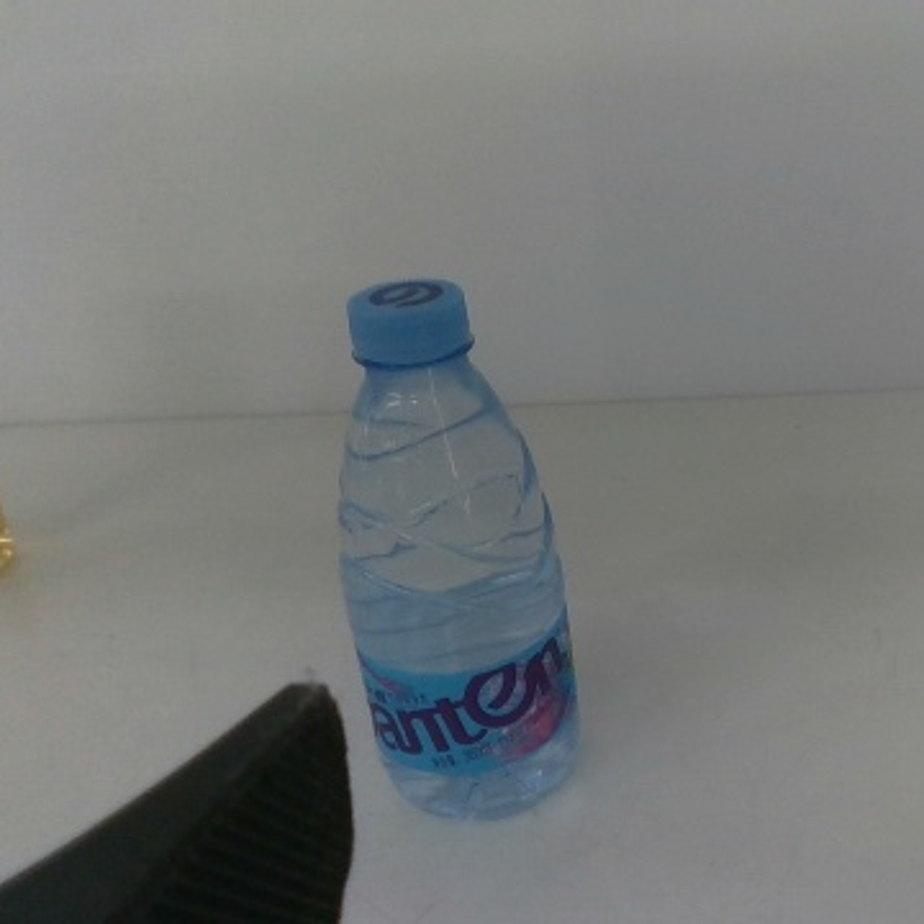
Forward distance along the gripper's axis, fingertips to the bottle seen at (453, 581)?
19.3 cm
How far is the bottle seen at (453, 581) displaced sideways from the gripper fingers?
Left by 5.8 cm
